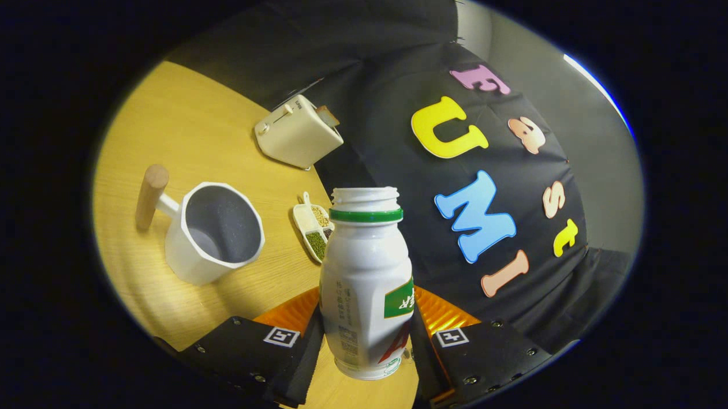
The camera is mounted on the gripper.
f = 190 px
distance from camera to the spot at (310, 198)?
49.2 centimeters
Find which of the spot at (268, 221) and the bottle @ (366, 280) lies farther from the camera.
the spot at (268, 221)
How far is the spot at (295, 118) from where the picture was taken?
34.5 centimeters
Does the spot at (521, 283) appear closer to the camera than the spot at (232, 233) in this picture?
nope
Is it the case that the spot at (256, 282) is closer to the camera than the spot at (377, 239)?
nope
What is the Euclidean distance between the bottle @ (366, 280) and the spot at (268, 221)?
26.7 centimeters
